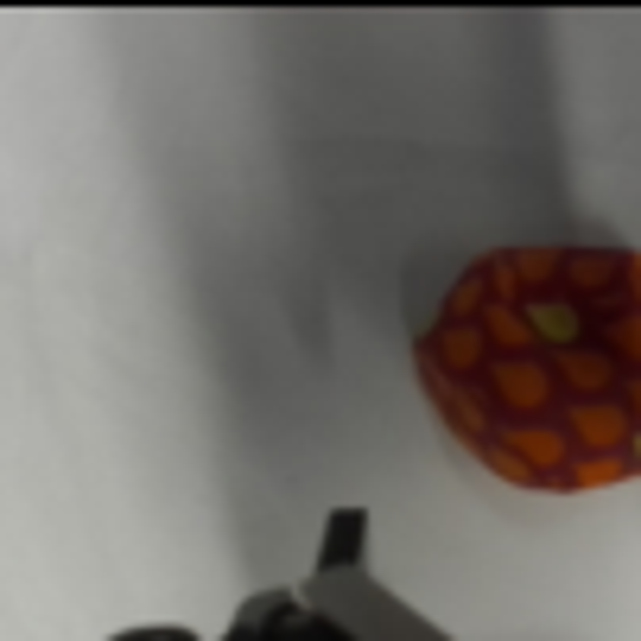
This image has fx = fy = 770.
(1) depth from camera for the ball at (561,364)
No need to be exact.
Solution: 17 centimetres
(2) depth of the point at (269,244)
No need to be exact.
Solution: 22 centimetres
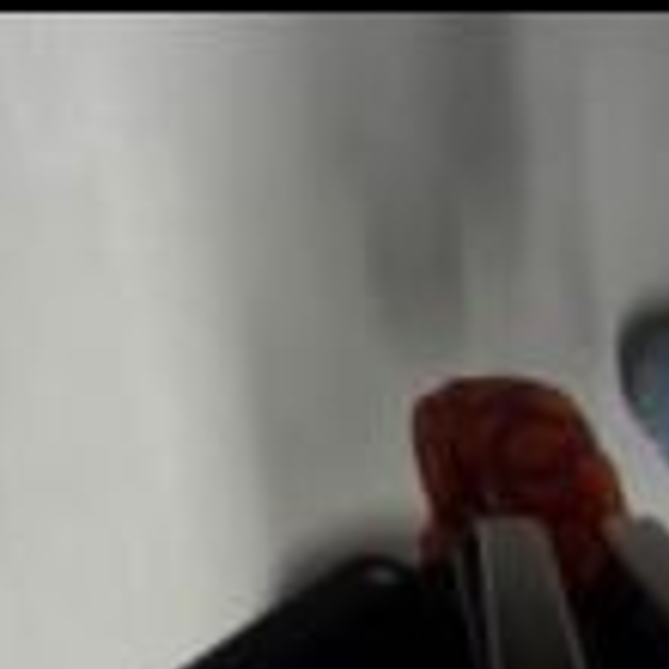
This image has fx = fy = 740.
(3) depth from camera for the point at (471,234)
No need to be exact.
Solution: 30 centimetres
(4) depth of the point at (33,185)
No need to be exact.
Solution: 31 centimetres
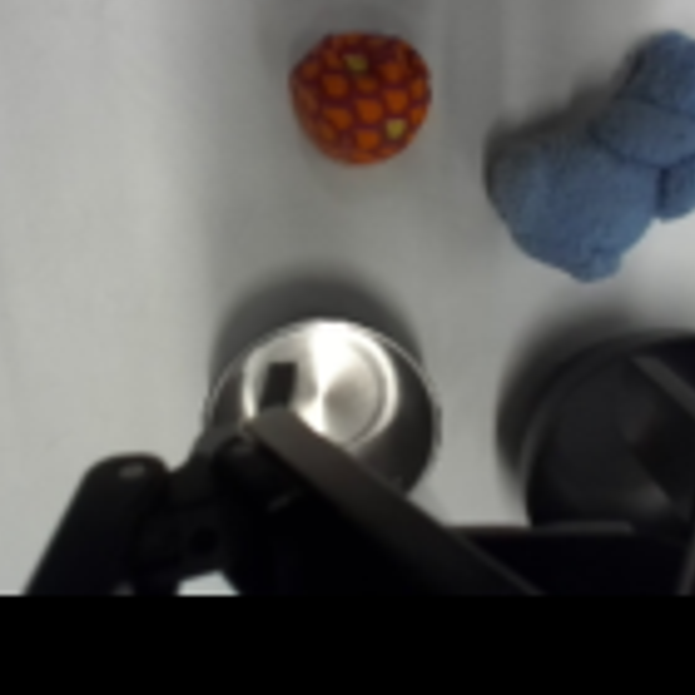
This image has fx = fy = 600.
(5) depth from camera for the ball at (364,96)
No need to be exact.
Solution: 28 centimetres
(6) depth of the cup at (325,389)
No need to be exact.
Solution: 38 centimetres
